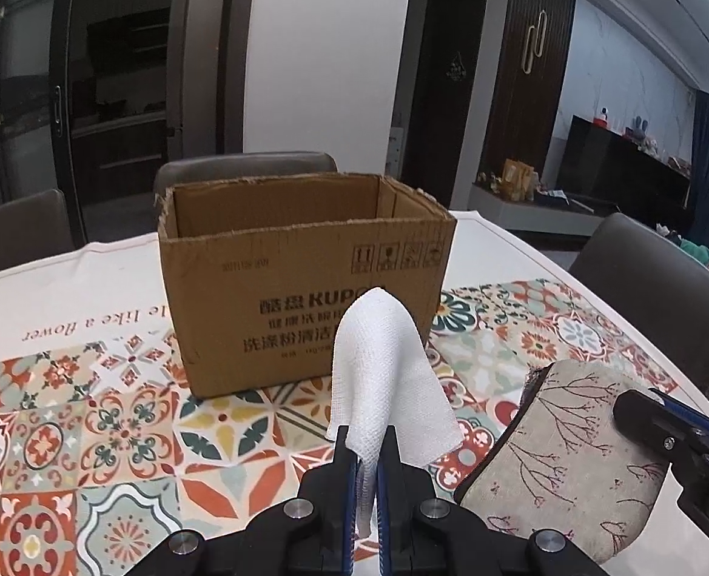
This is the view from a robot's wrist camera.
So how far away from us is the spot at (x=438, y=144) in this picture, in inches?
120.7 in
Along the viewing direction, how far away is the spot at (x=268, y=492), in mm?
234 mm
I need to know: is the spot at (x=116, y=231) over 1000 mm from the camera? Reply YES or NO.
YES
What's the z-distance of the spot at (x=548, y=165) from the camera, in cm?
271.8 cm
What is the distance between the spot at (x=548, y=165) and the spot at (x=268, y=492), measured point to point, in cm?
323.2 cm
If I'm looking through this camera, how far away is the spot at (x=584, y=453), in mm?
130 mm
